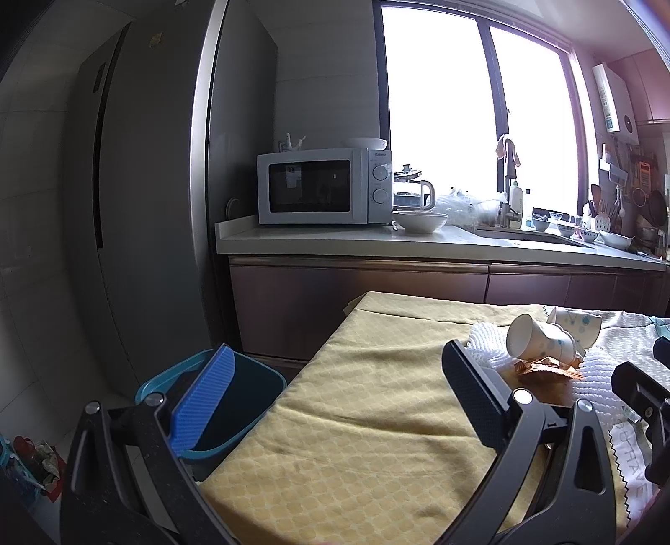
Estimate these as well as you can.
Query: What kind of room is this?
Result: It is a kitchen, with a sink, a microwave and a tall grey fridge.
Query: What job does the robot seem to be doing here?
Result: It looks like it is clearing used cups and packaging off the table, probably into the bin.
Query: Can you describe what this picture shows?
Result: A kitchen seen from a gripper's camera, with paper cups and crumpled packaging on a cloth-covered table, a blue-green bin beside it, and a counter with a microwave under a bright window.
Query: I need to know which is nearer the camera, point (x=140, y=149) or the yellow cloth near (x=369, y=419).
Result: the yellow cloth near (x=369, y=419)
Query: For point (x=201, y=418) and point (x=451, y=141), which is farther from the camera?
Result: point (x=451, y=141)
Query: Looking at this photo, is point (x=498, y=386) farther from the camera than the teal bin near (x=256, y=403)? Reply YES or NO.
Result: NO
